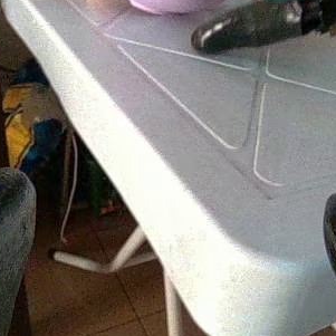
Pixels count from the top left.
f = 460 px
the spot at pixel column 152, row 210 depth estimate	18.7 cm.
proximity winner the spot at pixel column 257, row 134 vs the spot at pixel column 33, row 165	The spot at pixel column 257, row 134.
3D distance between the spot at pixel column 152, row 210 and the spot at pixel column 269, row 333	6.6 cm.
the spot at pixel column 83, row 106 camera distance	25.0 cm.
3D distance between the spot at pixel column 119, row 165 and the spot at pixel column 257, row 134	6.5 cm.
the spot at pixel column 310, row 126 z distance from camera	22.0 cm.
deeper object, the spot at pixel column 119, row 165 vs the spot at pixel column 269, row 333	The spot at pixel column 119, row 165.
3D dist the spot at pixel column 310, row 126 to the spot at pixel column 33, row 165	77.2 cm.
